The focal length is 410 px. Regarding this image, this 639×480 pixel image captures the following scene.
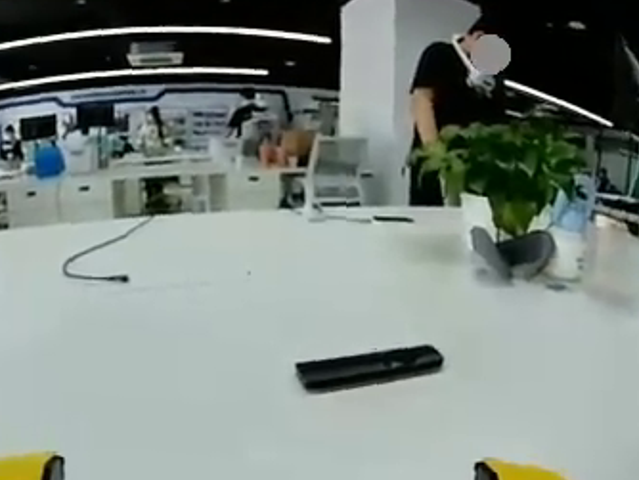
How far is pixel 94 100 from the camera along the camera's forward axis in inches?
188.08

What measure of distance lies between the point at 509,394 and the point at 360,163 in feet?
9.378

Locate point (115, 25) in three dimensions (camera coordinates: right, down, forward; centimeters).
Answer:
(-233.3, -261.4, 387.7)

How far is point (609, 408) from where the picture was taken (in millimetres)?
312

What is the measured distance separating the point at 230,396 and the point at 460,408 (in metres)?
0.210

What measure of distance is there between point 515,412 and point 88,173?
10.774ft

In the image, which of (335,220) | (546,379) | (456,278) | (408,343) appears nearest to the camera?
(546,379)

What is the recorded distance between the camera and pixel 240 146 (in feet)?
10.903

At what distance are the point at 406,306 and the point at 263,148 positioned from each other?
104.55 inches

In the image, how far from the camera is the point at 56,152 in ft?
9.054

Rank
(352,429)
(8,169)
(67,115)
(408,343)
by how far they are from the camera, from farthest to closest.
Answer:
(67,115) → (8,169) → (408,343) → (352,429)

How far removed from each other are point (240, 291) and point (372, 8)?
133.63 inches

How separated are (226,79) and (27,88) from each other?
2961 mm

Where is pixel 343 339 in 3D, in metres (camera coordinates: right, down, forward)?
(0.029, 0.114, 0.457)

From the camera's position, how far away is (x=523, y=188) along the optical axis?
70.8 centimetres

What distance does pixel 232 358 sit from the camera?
398 mm

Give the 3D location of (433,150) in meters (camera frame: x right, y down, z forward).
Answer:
(0.250, -0.196, 0.845)

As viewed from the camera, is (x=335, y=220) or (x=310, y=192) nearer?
(x=335, y=220)

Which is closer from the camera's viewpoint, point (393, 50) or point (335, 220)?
point (335, 220)

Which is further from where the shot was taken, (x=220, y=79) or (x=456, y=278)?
(x=220, y=79)

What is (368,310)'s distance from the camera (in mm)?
540

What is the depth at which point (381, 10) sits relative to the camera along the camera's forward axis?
9.932ft

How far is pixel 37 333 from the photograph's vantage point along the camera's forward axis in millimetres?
398
